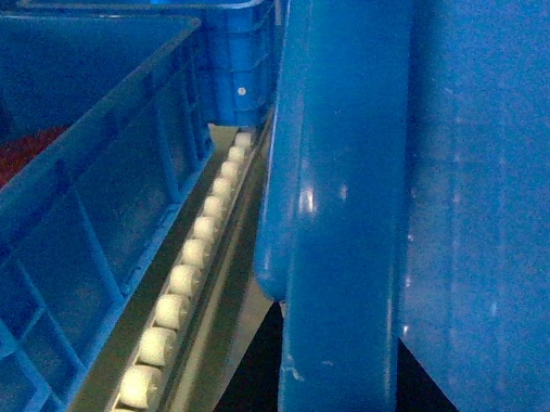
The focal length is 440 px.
Could you tell me how far apart the ribbed crate at pixel (48, 252) and the spot at pixel (260, 265) really are? Measure in m. Reply in plain English. Answer "none" if you can't see it.
approx 0.249 m
How much further from the camera does the spot at pixel (191, 72) appear to be than the spot at pixel (58, 204)? Measure in m. Reply in plain English.
Something like 0.187 m.
Locate the roller shelf with one point. Answer "none" if you can't see it.
(174, 312)
Which is farther out, the spot at pixel (488, 102) or the spot at pixel (30, 383)? Reply in plain English.
The more distant is the spot at pixel (30, 383).
